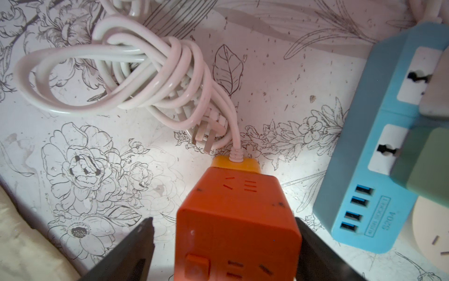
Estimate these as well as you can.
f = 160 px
my fingertips and the orange socket strip at (239, 239), less than 0.05 m apart? (Y/N) Answer: Y.
